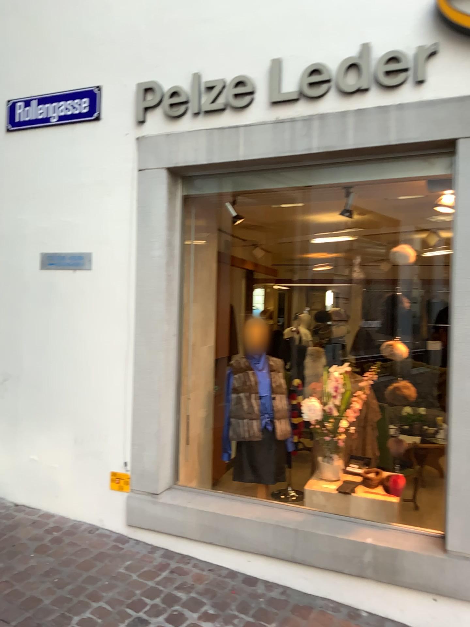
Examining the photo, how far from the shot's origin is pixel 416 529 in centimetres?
256

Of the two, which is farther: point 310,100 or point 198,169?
point 198,169

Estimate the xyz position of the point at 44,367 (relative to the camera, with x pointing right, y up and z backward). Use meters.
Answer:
(-1.23, -0.36, -3.34)

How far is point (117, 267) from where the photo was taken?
3.15 meters

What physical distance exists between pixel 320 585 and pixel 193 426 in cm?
123

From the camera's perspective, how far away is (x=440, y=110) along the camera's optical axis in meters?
2.42

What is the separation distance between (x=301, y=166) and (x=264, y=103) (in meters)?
0.38

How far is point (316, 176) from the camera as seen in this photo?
291 cm

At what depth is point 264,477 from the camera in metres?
3.46

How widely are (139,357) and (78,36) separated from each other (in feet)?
6.68

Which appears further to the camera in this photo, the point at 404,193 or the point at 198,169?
the point at 404,193

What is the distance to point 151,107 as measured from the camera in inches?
119

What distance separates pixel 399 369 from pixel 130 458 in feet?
5.33

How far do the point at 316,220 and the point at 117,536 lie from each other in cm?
294

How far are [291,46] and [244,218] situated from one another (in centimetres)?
192

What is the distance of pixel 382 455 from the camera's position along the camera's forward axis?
2.98 meters

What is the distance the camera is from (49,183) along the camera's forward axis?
3.33 meters

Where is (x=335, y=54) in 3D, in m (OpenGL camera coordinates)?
(0.50, 1.29, -2.62)

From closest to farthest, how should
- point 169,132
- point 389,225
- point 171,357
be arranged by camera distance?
point 169,132 < point 171,357 < point 389,225

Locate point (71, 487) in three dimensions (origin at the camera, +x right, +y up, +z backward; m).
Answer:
(-1.03, -1.10, -3.26)

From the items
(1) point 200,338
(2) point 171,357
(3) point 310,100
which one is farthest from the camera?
(1) point 200,338

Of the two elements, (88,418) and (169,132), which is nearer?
(169,132)

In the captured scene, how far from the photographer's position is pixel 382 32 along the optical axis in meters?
2.52
